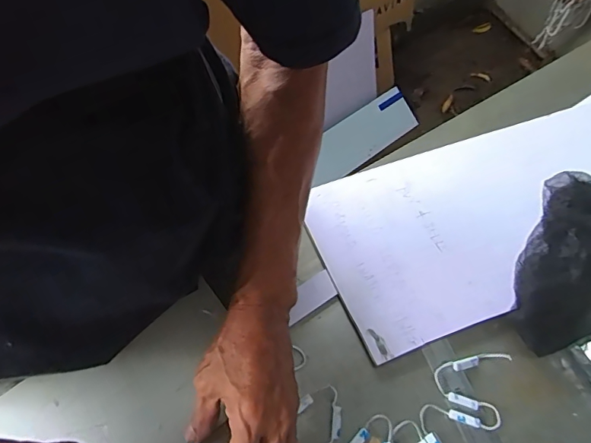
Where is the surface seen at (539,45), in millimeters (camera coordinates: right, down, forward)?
(887, -642, 1683)

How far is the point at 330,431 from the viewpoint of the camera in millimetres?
406

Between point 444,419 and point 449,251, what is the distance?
167mm

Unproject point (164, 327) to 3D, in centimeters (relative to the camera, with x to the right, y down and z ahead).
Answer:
(-12.7, 10.2, 43.6)

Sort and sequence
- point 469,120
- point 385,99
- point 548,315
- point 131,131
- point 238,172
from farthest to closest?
point 385,99 → point 469,120 → point 548,315 → point 238,172 → point 131,131

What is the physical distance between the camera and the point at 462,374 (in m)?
0.442

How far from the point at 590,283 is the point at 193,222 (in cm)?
37.9

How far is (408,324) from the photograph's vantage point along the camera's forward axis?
0.456m

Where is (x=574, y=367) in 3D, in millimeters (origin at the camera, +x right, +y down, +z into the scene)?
(268, 140, 454)

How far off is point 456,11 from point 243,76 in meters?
1.719

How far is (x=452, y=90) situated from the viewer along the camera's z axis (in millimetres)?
1664

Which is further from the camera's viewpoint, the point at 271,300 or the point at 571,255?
the point at 571,255

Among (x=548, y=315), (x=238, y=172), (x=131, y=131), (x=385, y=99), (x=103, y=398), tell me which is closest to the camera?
(x=131, y=131)

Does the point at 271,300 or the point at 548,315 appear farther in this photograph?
the point at 548,315

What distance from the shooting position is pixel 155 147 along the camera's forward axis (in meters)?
0.265

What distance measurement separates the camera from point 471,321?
0.458 m

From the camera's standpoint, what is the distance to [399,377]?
0.443 meters

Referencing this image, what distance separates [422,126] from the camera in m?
1.580

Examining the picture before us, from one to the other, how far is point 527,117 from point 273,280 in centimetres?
44.4

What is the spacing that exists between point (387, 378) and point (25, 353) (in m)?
0.311

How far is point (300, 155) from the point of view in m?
0.365

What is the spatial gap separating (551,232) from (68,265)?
45.1 centimetres

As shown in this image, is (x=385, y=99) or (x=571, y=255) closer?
(x=571, y=255)
